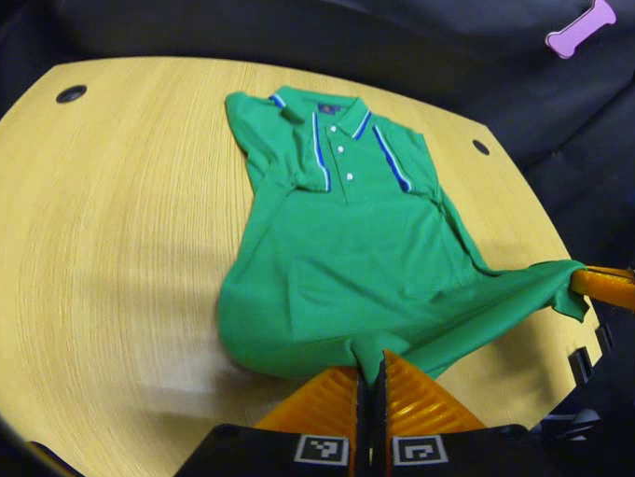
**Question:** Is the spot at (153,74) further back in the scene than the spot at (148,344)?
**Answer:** Yes.

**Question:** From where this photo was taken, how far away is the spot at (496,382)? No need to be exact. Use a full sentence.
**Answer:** Relative to the camera, the spot at (496,382) sits at a depth of 25 centimeters.

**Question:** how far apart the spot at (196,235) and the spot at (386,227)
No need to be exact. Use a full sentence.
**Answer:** The spot at (196,235) and the spot at (386,227) sit about 20 centimeters from each other.

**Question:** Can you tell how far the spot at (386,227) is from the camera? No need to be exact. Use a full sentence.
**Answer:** The z-distance from the camera to the spot at (386,227) is 33 centimeters.

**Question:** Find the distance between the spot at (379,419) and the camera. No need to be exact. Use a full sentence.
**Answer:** From the look of it, the spot at (379,419) is 8 centimeters from the camera.

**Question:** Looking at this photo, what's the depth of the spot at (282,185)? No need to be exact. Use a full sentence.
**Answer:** The depth of the spot at (282,185) is 30 centimeters.

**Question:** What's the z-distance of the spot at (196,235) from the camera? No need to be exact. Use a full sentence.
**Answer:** From the viewpoint of this photo, the spot at (196,235) is 25 centimeters away.

